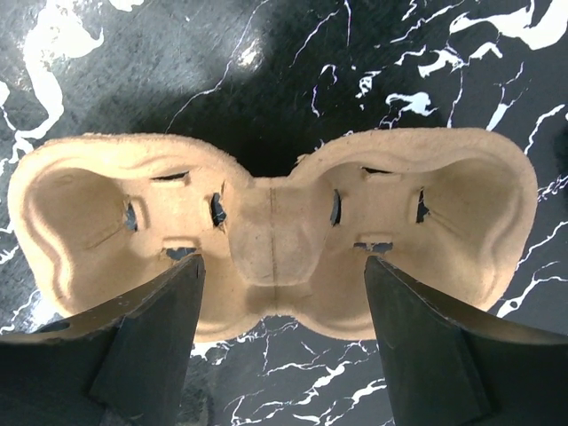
Between pixel <86, 333> and pixel <237, 187>, the greater distance from the camera belongs to pixel <237, 187>.
The estimated depth of the carrier near <90, 204> from the camera is 0.162 m.
The depth of pixel <27, 173> is 0.129 m.
Of pixel <268, 99> and pixel <237, 409>, the more remote from the camera is pixel <237, 409>.
By my estimate, pixel <464, 280> is 0.167 m from the camera.
